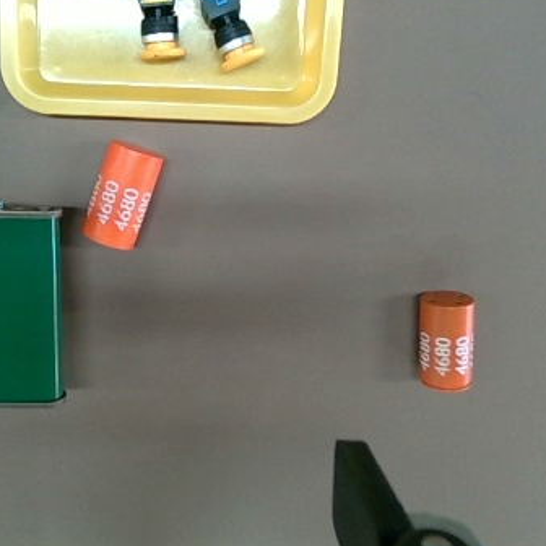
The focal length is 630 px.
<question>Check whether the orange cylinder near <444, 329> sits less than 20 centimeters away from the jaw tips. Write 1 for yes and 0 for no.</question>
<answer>0</answer>
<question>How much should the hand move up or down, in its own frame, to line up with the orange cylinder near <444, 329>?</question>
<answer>7.2 centimeters down</answer>
